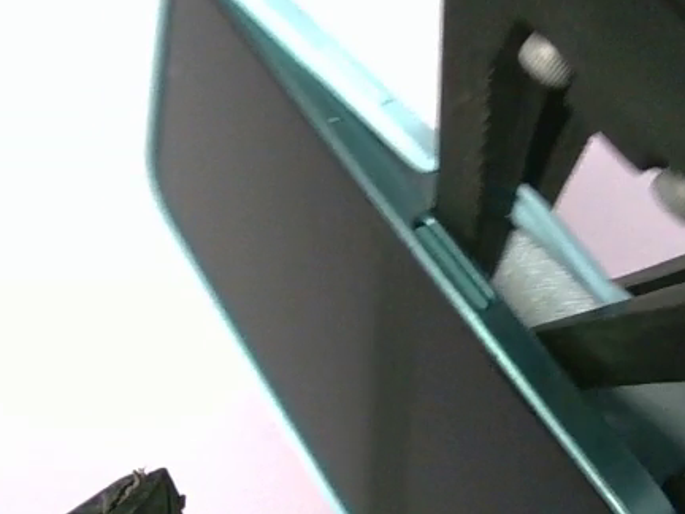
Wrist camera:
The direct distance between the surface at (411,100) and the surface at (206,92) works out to 280 mm.
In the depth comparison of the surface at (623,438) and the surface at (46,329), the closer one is the surface at (623,438).
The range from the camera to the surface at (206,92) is 141 mm.
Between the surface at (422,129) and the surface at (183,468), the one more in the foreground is the surface at (422,129).
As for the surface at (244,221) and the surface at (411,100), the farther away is the surface at (411,100).
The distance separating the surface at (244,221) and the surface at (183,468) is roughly 350 mm.
